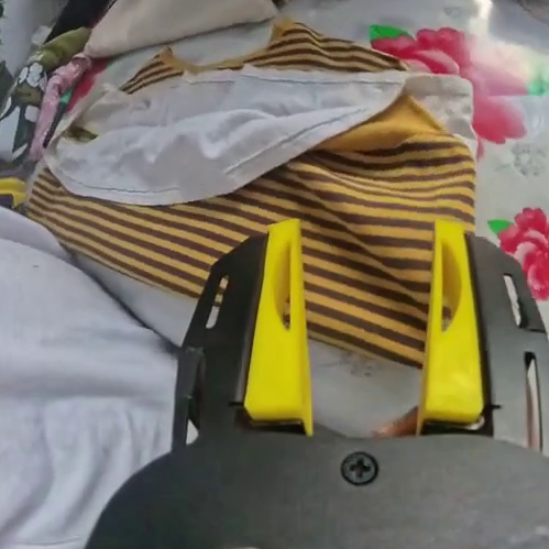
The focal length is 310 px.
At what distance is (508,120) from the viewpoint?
0.226 m

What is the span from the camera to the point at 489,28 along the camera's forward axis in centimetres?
24.5

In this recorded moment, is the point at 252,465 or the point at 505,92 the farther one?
the point at 505,92

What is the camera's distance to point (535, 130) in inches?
8.37

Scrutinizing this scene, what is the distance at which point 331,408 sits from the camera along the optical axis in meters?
0.259

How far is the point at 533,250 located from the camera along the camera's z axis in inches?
8.09

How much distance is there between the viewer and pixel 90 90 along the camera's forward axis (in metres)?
0.577

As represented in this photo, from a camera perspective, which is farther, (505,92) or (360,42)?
(360,42)

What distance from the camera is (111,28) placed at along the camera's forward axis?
21.58 inches

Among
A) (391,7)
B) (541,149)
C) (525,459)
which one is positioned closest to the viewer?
(525,459)

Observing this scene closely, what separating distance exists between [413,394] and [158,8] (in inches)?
31.17

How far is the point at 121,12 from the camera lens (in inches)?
21.73

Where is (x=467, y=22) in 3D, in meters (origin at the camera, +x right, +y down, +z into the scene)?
(0.235, -0.328, 0.259)

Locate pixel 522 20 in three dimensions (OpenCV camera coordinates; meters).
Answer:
(0.313, -0.337, 0.225)

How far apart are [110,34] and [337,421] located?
2.797ft

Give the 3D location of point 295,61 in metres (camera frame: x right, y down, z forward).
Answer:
(0.014, -0.256, 0.319)

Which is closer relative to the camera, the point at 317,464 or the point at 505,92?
the point at 317,464

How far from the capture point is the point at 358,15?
1.077 feet

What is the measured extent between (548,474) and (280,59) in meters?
0.425

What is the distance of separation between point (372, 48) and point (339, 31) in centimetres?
9.2

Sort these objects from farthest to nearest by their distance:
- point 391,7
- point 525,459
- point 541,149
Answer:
1. point 391,7
2. point 541,149
3. point 525,459

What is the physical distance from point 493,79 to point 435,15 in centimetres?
14.3

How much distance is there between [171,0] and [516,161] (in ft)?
2.292
